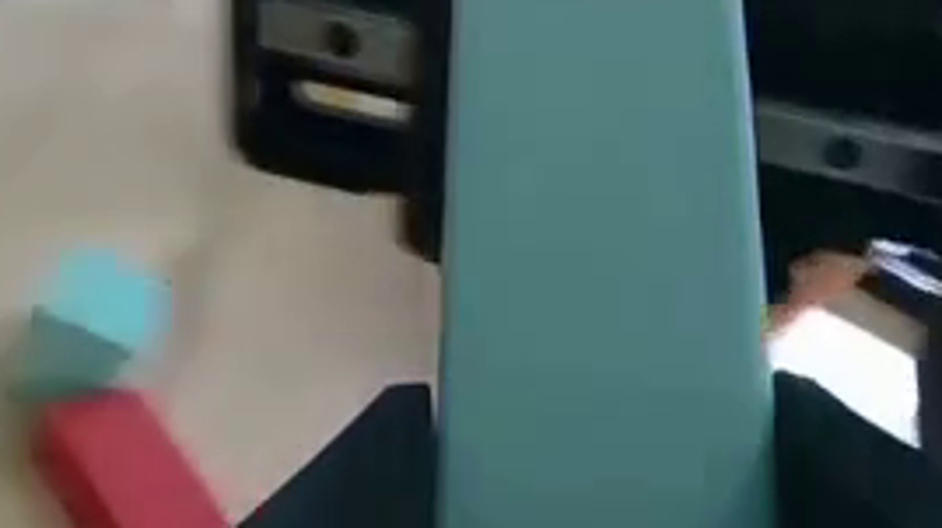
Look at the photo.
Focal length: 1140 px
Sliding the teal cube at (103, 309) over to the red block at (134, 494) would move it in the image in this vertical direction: down.
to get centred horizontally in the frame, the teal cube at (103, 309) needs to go right.
